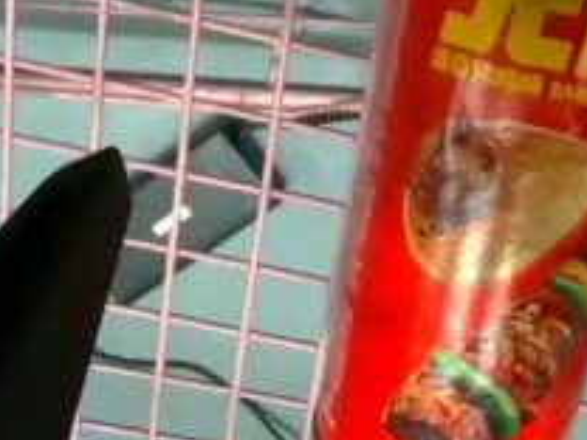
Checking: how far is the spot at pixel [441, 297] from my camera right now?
roughly 19.5cm
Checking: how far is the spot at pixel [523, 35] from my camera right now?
roughly 16.8cm
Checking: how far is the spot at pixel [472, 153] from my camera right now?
roughly 18.1cm
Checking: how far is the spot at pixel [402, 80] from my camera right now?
roughly 18.9cm
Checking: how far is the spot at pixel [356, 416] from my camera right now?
roughly 21.9cm
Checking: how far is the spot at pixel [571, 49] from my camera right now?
roughly 16.7cm
